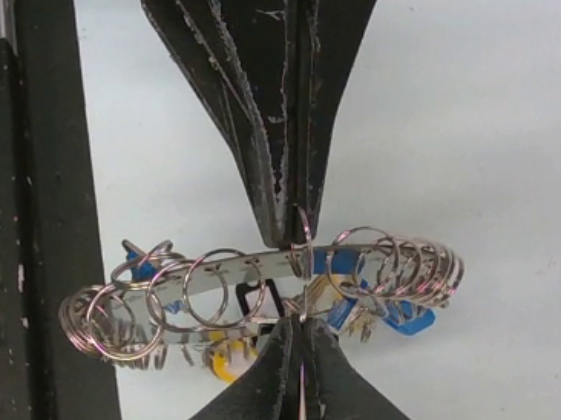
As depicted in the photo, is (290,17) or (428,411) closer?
(290,17)

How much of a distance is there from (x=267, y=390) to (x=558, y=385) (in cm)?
28.7

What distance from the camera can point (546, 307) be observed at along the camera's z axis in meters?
0.339

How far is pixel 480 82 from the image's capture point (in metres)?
0.389

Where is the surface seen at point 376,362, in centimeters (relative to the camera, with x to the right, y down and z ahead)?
(5.3, 8.4, 32.2)

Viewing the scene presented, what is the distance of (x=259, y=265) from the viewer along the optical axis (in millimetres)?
185

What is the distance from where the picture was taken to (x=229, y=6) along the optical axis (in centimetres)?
12.7

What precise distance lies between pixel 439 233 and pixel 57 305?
0.218m

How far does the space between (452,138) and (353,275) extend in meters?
0.209

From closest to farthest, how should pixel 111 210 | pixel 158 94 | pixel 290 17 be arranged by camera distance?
pixel 290 17, pixel 111 210, pixel 158 94

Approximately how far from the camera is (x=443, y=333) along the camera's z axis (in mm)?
330

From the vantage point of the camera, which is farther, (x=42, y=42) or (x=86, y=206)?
(x=42, y=42)

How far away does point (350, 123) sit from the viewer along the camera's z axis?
0.372 meters

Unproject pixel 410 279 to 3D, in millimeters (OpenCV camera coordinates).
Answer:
(46, 25, 211)

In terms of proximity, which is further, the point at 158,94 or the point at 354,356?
the point at 158,94

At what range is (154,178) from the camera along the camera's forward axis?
350mm

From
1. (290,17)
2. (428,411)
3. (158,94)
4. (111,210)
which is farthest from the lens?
(158,94)

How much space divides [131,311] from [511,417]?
0.741ft

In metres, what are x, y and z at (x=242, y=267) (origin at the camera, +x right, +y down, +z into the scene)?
(-0.011, 0.018, 0.185)

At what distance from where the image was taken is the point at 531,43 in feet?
1.318

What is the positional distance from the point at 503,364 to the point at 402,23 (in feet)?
0.740

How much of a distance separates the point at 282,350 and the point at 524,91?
333mm

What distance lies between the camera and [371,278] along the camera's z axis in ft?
0.664
